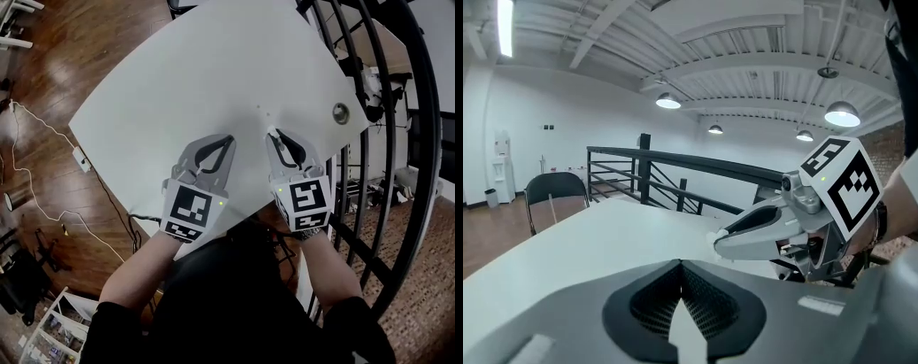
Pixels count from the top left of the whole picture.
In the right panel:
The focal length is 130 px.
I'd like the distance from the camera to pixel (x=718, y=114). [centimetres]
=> It's 550.4 centimetres away.
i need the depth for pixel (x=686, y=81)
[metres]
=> The camera is 3.208 metres from pixel (x=686, y=81).
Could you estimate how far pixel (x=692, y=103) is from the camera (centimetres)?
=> The camera is 441.2 centimetres from pixel (x=692, y=103).
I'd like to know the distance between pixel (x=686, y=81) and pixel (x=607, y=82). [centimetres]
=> Roughly 197.9 centimetres.
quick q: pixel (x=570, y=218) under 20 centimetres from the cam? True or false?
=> false
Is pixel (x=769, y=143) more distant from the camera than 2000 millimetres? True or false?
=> true
